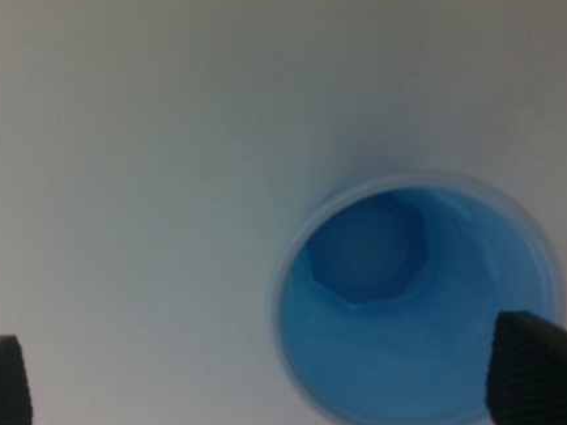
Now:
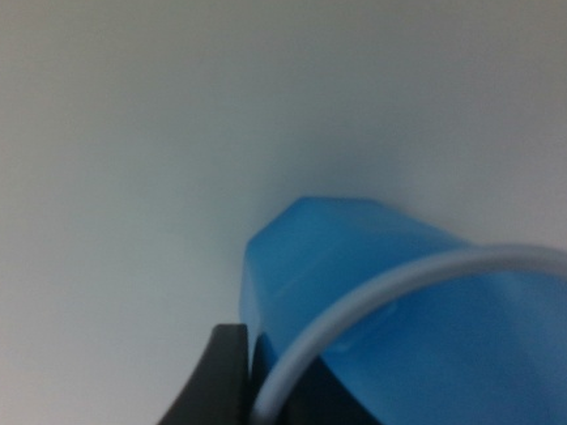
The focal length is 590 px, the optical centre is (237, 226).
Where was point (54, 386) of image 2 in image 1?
[134, 381]
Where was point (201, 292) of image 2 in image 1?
[252, 307]
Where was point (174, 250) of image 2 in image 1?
[233, 274]
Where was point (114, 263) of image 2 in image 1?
[186, 283]
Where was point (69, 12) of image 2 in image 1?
[166, 100]
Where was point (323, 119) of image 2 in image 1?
[347, 177]
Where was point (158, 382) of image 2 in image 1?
[216, 380]
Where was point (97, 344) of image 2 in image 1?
[170, 348]
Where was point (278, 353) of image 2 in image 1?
on the gripper
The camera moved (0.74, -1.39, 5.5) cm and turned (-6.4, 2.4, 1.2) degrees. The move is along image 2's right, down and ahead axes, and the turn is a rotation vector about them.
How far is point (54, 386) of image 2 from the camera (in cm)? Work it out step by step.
Match in image 1: (134, 381)
Lens distortion: small
With the camera's turn undone = (134, 381) rotated by (6.4, -2.4, -1.2) degrees = (114, 316)
Parallax in y = 316 - 386 = -70 px
Pixels from centre = 316 - 226 = 90 px
Depth = (focal length * move down - pixels from centre * move ahead) / parallax = (590 * (-1.39) - 90 * 5.5) / (-70) = (-820.1 - 495) / (-70) = -1315.1 / (-70) = 18.8 cm
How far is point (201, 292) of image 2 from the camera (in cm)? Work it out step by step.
Match in image 1: (252, 307)
Lens distortion: small
With the camera's turn undone = (252, 307) rotated by (6.4, -2.4, -1.2) degrees = (228, 241)
Parallax in y = 241 - 292 = -51 px
Pixels from centre = 241 - 226 = 15 px
Depth = (focal length * move down - pixels from centre * move ahead) / parallax = (590 * (-1.39) - 15 * 5.5) / (-51) = (-820.1 - 82.5) / (-51) = -902.6 / (-51) = 17.7 cm
